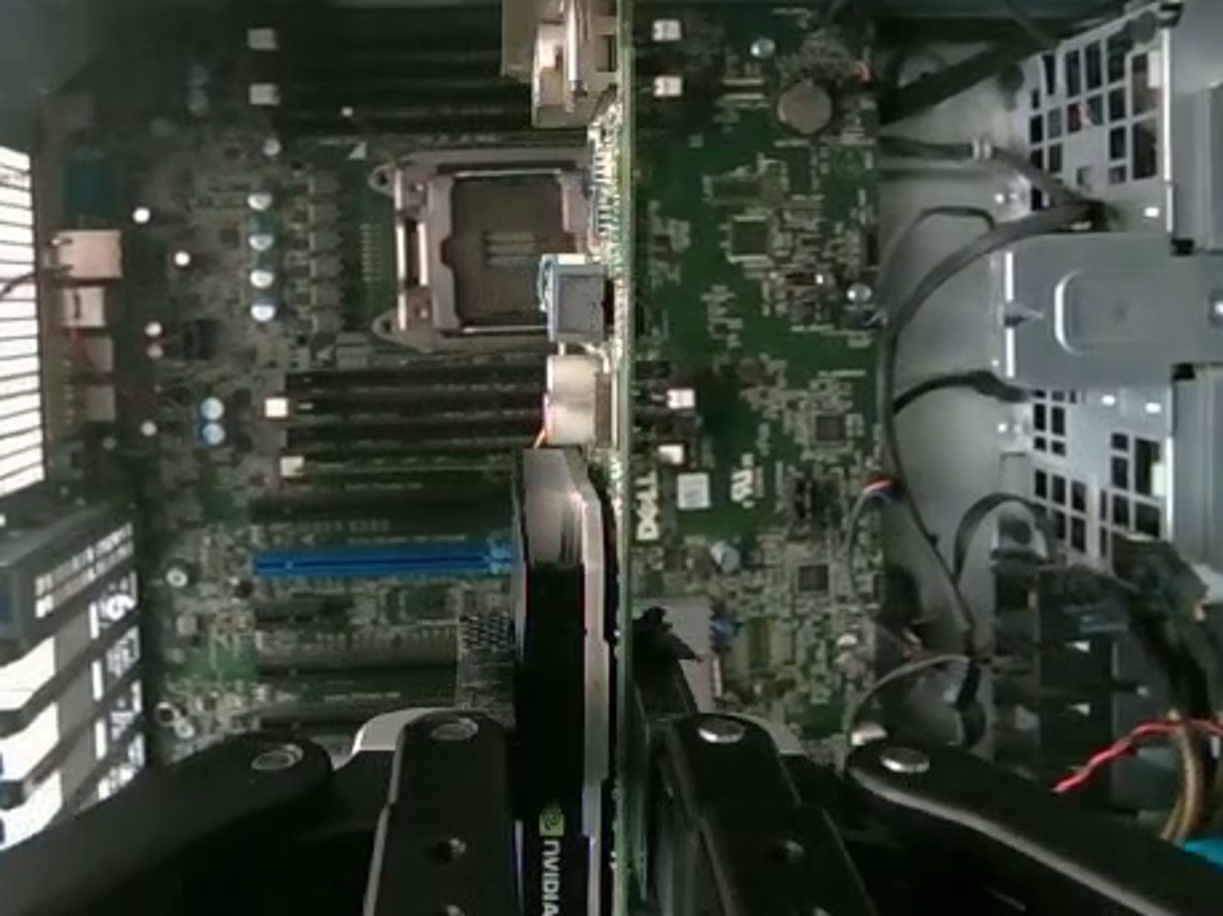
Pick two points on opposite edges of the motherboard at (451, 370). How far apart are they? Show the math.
Actual span ≈ 29.8 cm
Endpoints: (75, 383), (871, 357)
Span in pixels = √((871 - 75)² + (383 - 357)²) = 796 px
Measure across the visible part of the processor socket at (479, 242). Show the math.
Actual span ≈ 7.5 cm
Endpoints: (478, 151), (482, 351)
Span in pixels = √((482 - 478)² + (351 - 151)²) = 200 px
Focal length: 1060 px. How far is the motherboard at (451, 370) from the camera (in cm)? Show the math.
Depth = focal length · actual span / span in pixels = 1060 · 29.8 / 796 = 39.7 cm
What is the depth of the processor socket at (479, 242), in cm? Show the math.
Depth = focal length · actual span / span in pixels = 1060 · 7.5 / 200 = 39.8 cm
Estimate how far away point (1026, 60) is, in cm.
41.2
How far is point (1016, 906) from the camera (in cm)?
8.7
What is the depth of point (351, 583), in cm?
40.0
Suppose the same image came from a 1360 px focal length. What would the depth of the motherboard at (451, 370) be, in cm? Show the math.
Depth = focal length · actual span / span in pixels = 1360 · 29.8 / 796 = 50.9 cm
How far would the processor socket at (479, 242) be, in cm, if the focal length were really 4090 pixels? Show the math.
Depth = focal length · actual span / span in pixels = 4090 · 7.5 / 200 = 153.4 cm
